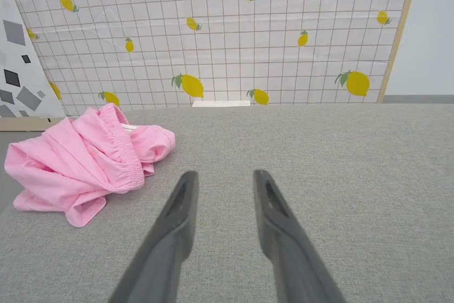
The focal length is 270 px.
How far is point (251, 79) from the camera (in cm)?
96.3
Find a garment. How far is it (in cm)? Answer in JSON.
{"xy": [85, 162], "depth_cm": 29.8}
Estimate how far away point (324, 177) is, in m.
0.31
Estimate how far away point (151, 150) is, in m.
0.33
